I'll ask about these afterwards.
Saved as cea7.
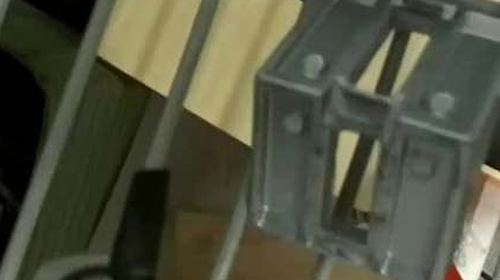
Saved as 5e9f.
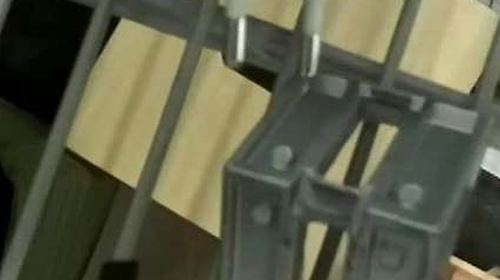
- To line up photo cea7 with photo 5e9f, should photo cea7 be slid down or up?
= down
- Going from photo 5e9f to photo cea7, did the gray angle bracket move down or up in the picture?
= up
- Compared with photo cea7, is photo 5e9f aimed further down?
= no
